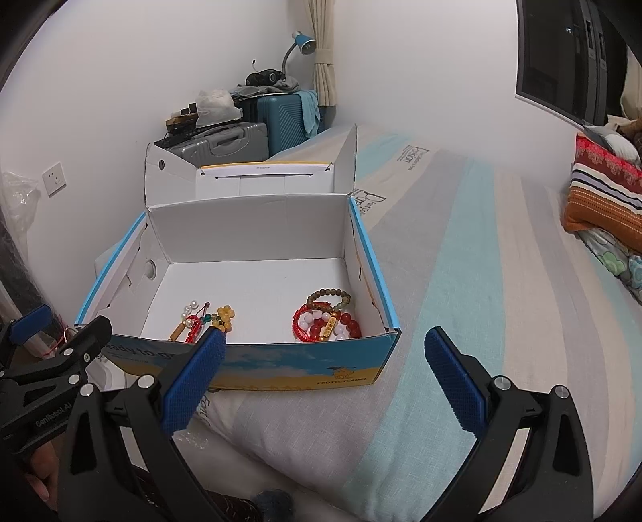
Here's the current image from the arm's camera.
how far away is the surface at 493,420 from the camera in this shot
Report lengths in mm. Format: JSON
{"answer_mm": 47}

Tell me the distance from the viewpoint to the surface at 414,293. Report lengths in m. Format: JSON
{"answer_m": 0.364}

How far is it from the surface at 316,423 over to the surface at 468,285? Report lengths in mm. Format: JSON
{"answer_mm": 328}

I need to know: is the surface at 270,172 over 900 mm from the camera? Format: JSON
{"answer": false}

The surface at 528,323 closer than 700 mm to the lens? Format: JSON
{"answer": true}

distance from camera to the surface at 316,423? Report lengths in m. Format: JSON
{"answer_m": 0.223}

